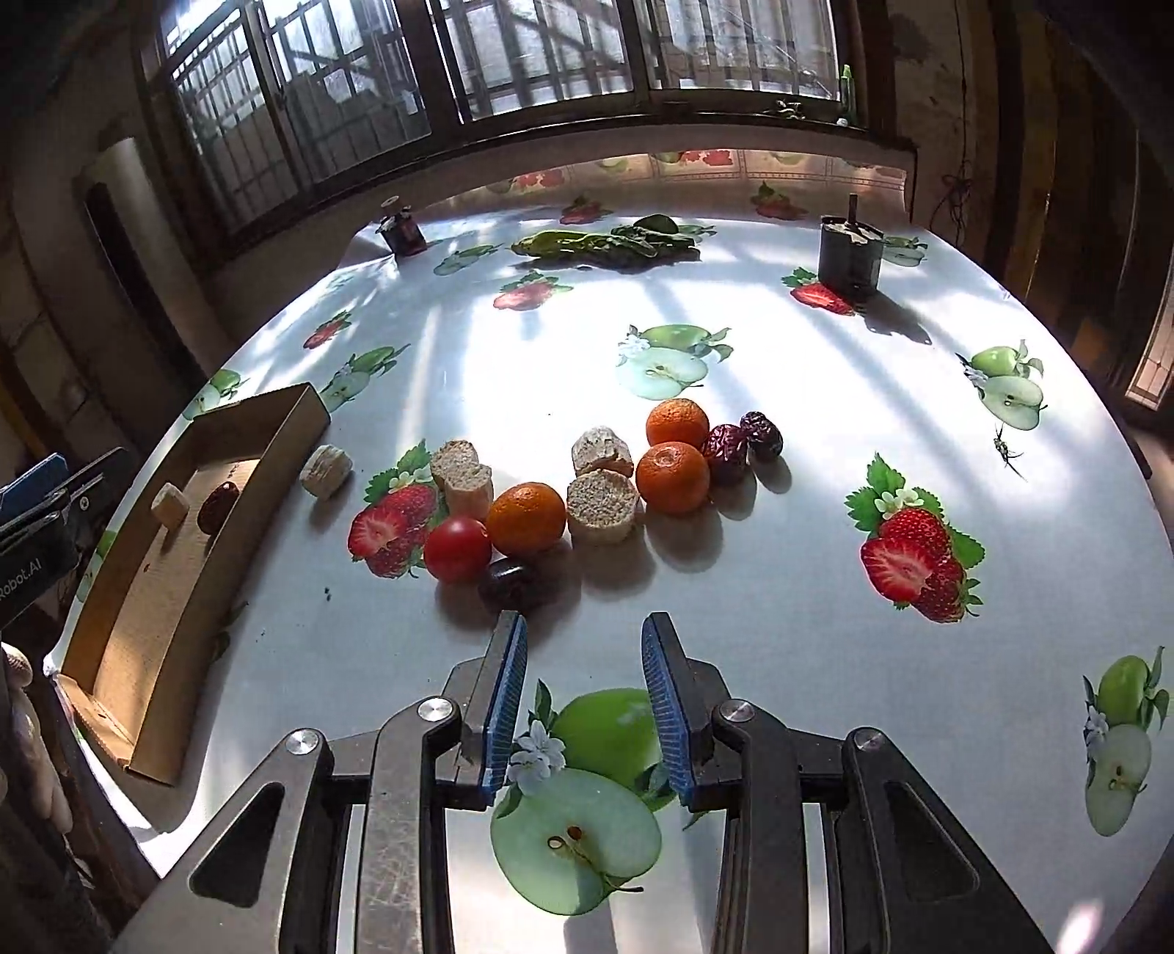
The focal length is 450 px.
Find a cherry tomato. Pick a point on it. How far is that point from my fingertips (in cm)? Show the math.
Where the fingertips would meet: pixel (583, 630), depth ≈ 12.9 cm
Cherry tomato: pixel (455, 549), depth ≈ 18.7 cm
Forward = object depth - fingertip depth = 18.7 - 12.9 = 5.8 cm
Right of the fingertips ≈ -5.4 cm
Down from the fingertips ≈ -1.8 cm
Straight-line distance = √(forward² + right² + down²) = √(5.8² + (-5.4)² + (-1.8)²) = 8.1 cm
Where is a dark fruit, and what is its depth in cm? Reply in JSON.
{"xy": [508, 582], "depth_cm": 17.6}
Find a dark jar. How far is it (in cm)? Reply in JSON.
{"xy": [401, 232], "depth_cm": 57.3}
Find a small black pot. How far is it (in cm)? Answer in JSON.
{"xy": [851, 253], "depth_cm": 27.9}
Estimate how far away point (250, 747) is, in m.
0.159
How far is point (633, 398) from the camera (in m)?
0.260
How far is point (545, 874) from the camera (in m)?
0.119
